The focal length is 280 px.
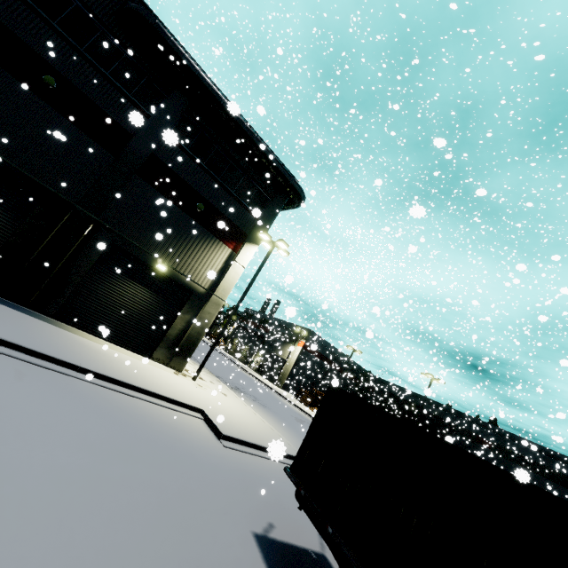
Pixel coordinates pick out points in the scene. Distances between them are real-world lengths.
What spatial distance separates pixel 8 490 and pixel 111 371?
22.3 feet

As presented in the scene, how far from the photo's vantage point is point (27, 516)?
3877 mm

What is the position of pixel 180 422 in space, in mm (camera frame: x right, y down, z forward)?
(-3666, 4925, 10070)

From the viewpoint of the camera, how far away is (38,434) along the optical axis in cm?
558

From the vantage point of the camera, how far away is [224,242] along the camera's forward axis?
1775 centimetres

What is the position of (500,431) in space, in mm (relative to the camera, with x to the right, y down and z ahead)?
(32497, 22130, 42531)

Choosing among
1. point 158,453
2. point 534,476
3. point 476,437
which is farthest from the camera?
point 476,437

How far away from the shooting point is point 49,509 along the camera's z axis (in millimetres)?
4152

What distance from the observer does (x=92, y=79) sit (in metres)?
13.1

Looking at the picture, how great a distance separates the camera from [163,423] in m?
9.23

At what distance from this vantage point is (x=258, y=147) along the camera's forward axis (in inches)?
672

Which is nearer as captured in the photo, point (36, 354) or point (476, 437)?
point (36, 354)

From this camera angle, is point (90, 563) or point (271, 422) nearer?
point (90, 563)

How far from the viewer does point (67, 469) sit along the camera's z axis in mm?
5082

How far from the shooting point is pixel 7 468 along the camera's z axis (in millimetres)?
4449

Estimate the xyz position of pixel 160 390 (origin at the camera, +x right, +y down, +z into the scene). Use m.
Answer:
(-4.89, 4.22, 11.21)

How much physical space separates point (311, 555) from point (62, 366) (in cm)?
888

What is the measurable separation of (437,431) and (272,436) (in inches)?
1477

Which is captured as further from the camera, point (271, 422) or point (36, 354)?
point (271, 422)

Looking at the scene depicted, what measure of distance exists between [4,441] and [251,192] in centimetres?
1652

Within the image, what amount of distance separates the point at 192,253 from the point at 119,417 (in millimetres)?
10276

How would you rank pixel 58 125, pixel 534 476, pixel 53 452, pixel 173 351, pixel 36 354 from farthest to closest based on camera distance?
pixel 534 476, pixel 173 351, pixel 58 125, pixel 36 354, pixel 53 452

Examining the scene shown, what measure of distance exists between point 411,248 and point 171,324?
1435cm
